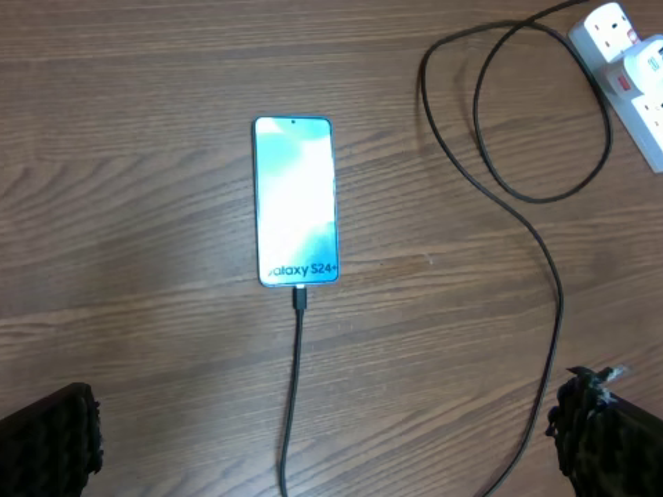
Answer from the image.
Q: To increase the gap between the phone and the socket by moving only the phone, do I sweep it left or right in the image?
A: left
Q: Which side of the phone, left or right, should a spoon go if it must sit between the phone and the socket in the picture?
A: right
